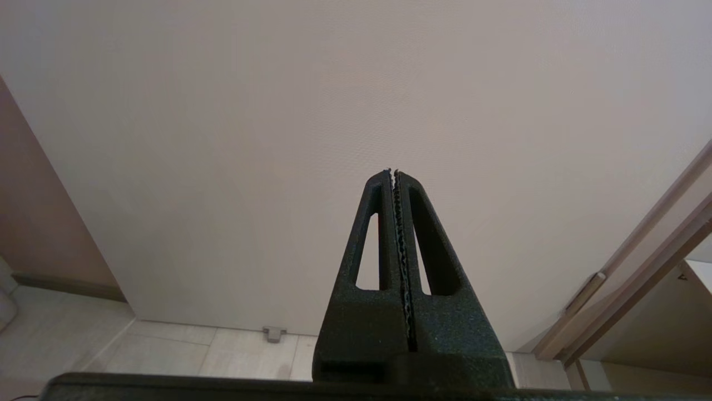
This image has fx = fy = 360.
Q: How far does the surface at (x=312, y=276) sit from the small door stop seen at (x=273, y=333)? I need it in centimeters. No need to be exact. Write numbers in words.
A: Twenty-two centimetres.
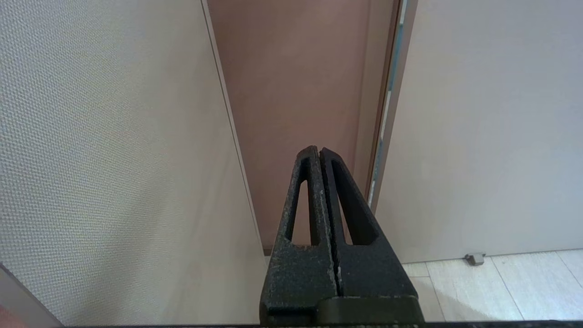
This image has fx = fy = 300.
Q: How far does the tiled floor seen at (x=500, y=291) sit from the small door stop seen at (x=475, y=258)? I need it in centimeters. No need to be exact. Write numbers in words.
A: Ten centimetres.
